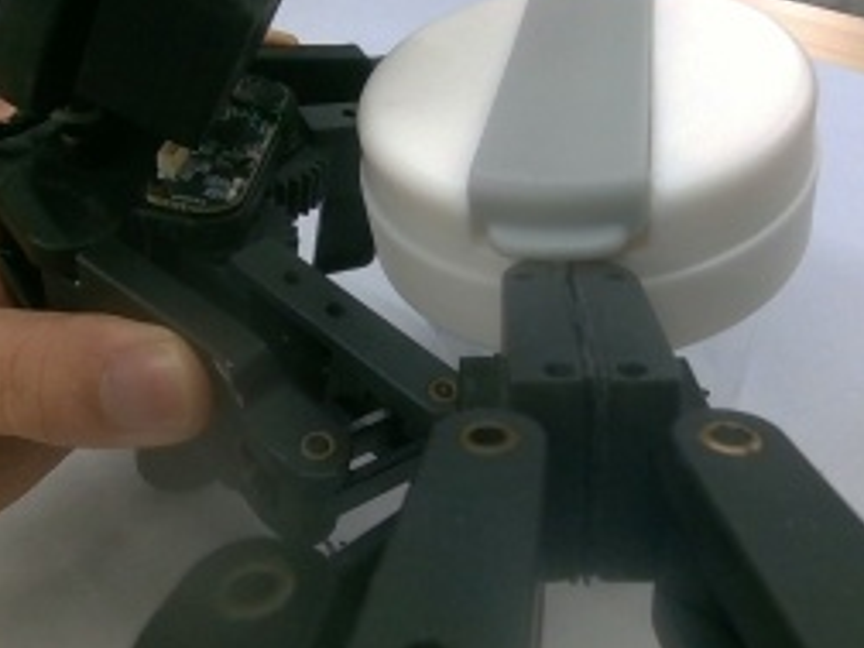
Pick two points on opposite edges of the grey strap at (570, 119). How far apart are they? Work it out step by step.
True span ≈ 2.2 cm
Endpoints: (489, 118), (650, 121)
Span in the image = √((650 − 489)² + (121 − 118)²) = 161 px
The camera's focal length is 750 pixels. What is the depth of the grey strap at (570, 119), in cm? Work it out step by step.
Depth = focal length × true span ÷ span in the image = 750 × 2.2 ÷ 161 = 10.2 cm
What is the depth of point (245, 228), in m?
0.13
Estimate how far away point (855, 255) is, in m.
0.25
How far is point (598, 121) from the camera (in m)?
0.10
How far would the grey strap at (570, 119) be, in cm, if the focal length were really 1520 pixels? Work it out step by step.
Depth = focal length × true span ÷ span in the image = 1520 × 2.2 ÷ 161 = 20.8 cm
